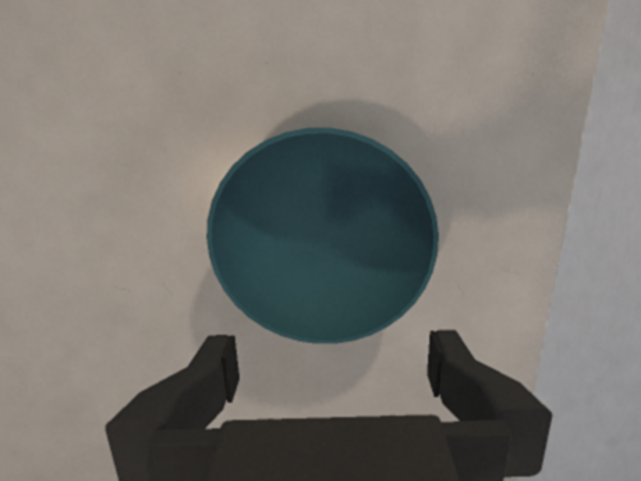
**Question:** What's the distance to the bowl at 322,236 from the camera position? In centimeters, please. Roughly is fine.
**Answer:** 28 cm.

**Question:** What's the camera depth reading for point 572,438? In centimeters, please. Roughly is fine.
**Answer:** 122 cm.

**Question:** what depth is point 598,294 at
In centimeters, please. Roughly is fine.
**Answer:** 104 cm.

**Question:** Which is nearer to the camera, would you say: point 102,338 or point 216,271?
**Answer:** Point 216,271.

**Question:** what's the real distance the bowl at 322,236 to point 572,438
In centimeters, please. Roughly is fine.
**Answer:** 135 cm.

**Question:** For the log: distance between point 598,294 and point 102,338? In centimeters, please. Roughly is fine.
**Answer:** 115 cm.

